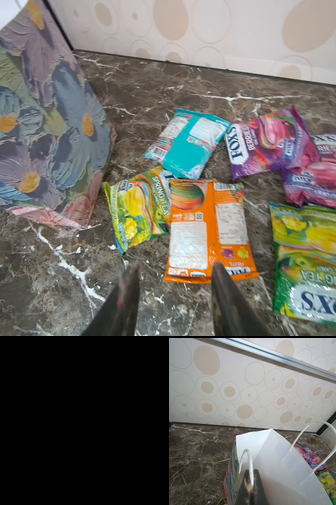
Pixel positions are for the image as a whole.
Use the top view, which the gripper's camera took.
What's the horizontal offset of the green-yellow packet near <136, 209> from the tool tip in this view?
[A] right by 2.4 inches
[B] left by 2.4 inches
[B]
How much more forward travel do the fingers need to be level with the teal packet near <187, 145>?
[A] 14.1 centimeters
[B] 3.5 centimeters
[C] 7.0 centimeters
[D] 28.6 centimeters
[D]
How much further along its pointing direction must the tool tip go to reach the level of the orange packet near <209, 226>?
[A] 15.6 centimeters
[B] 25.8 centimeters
[A]
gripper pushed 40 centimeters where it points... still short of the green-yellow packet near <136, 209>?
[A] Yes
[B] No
[B]
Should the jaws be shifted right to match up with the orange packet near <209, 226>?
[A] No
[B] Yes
[B]
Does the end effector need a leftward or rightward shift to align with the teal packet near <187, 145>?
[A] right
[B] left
[A]
